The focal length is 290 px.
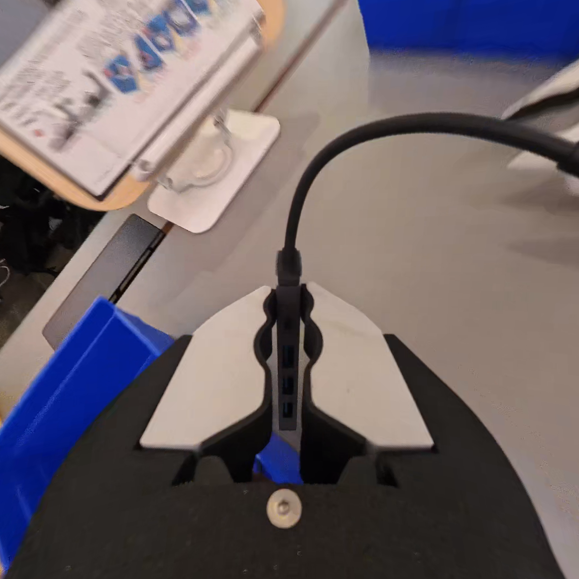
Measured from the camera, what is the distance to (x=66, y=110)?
290mm

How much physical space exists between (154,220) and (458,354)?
480 millimetres

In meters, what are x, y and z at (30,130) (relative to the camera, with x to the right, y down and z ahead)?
(-0.244, -0.147, 0.282)

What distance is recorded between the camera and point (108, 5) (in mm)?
291

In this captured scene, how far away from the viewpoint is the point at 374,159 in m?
0.380

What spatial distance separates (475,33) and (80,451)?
0.531m

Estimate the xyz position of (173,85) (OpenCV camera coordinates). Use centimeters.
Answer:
(-12.4, -21.6, 32.5)

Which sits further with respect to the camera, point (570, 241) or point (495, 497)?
point (570, 241)

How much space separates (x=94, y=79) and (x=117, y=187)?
0.097m

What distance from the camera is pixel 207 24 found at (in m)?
0.330

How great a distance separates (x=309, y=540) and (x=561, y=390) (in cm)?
28.1

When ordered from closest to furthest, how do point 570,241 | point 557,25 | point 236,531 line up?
point 236,531 < point 570,241 < point 557,25

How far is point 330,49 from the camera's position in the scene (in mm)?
506

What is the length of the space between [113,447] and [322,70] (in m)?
0.584

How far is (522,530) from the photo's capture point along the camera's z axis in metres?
0.047

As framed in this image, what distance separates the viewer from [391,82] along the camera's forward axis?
1.396ft

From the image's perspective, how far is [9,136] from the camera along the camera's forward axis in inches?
10.86

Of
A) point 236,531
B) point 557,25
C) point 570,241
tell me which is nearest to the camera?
point 236,531

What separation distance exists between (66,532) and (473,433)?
8.3 cm

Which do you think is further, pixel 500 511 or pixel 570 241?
pixel 570 241

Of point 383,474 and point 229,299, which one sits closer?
point 383,474

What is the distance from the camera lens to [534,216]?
283 millimetres

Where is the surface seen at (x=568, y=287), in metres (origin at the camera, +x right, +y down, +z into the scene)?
(0.241, 0.000, 0.249)
